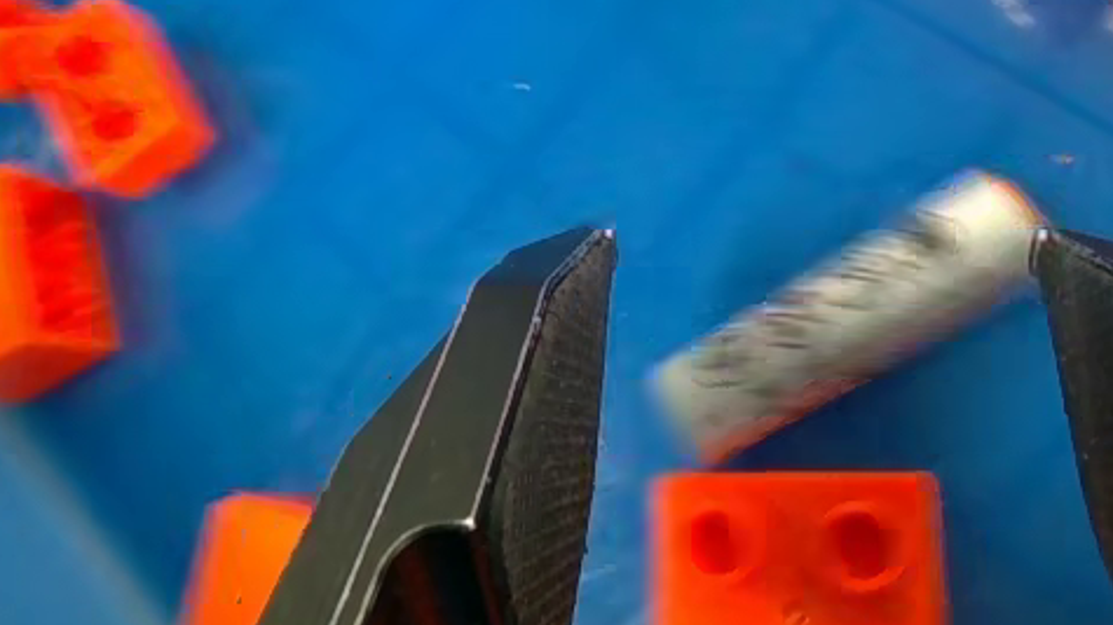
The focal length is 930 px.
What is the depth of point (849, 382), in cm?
11.5
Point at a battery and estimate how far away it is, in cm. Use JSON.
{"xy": [842, 312], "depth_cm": 11.3}
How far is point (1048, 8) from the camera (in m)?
0.136
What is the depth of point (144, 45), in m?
0.154
